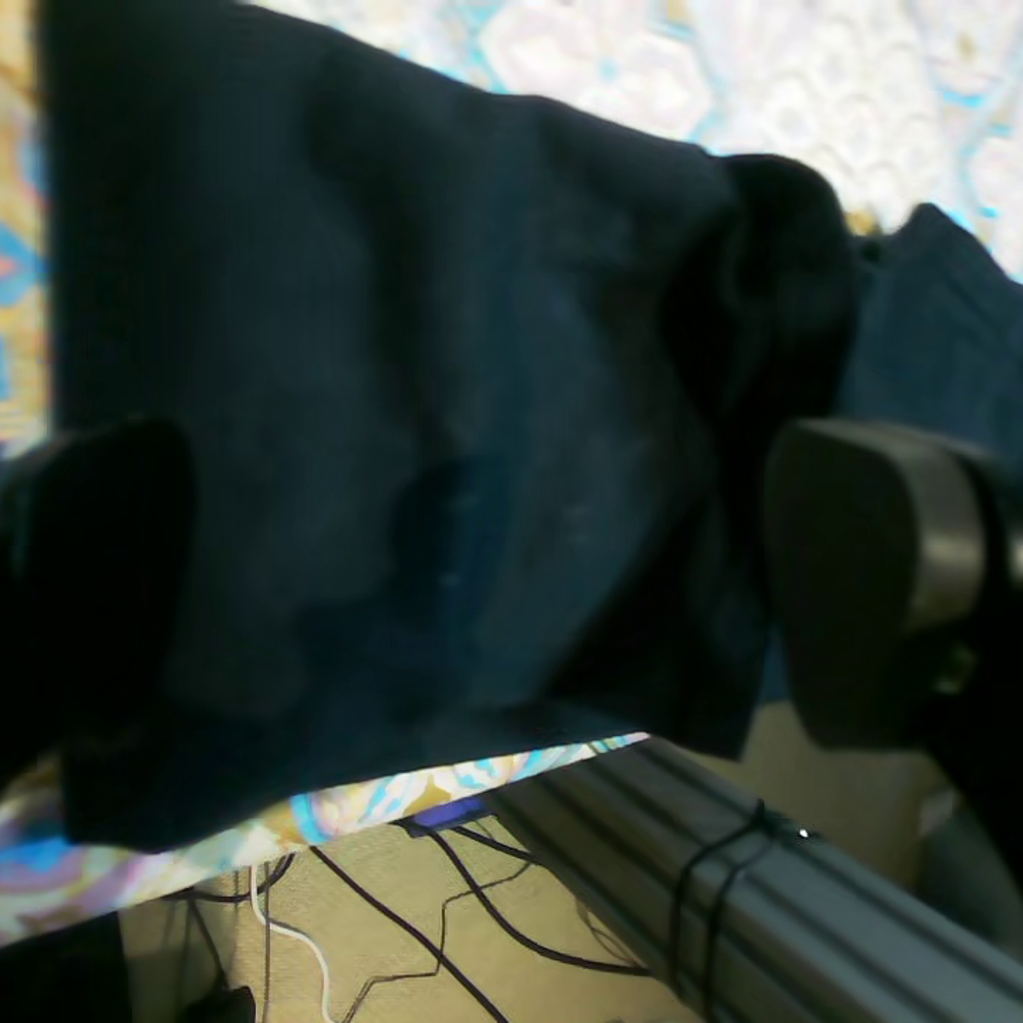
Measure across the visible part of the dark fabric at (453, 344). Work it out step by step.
Actual size ~ 15.9 cm
Edge pixels: (445, 79), (466, 759)
Size in pixels = sqrt((466 - 445)**2 + (759 - 79)**2) = 680 px
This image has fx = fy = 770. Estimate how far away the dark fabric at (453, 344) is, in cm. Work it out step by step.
Distance = focal length * actual size / size in pixels = 770 * 15.9 / 680 = 18.0 cm
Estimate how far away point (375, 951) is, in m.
1.122
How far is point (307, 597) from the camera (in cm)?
16.6
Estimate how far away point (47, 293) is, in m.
0.161
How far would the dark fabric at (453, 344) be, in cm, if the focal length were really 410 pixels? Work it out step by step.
Distance = focal length * actual size / size in pixels = 410 * 15.9 / 680 = 9.6 cm
